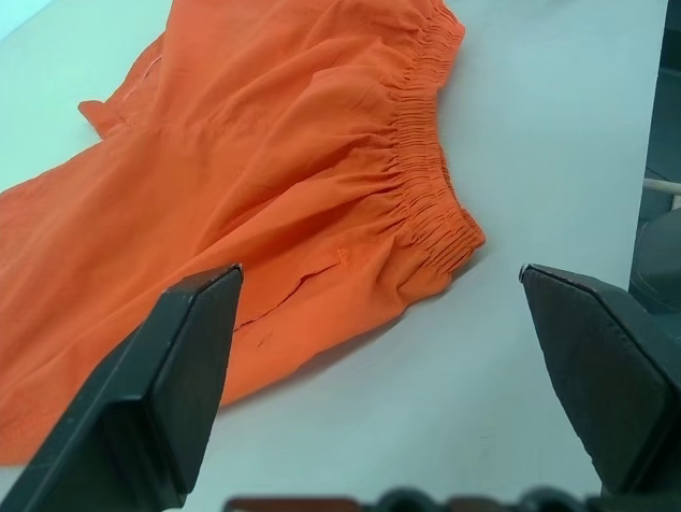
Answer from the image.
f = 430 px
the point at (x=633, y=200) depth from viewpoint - 0.221 m
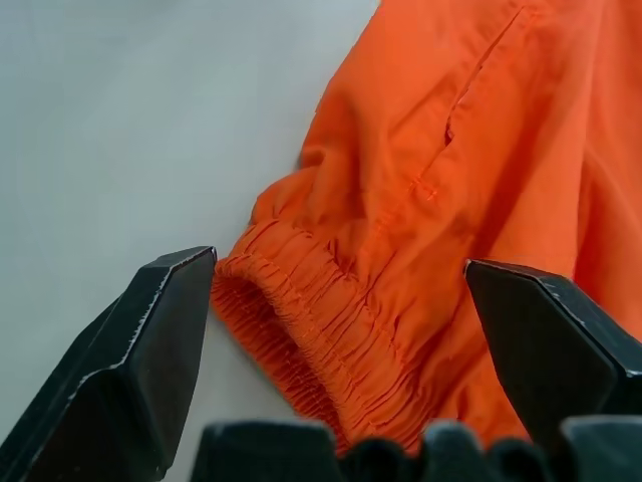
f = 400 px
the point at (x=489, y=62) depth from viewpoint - 0.156 m
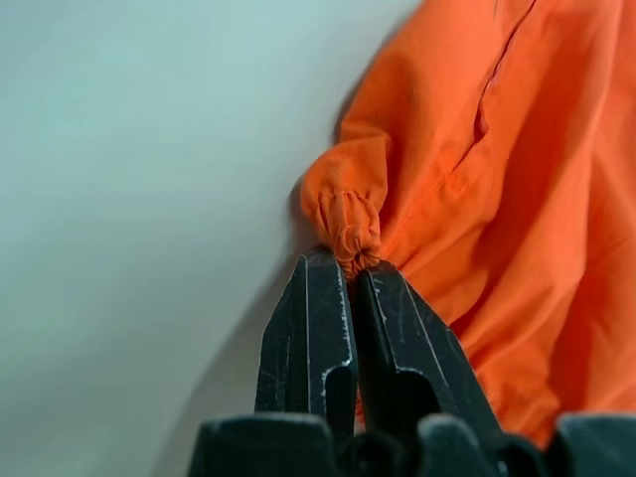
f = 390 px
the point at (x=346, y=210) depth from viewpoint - 0.089 m
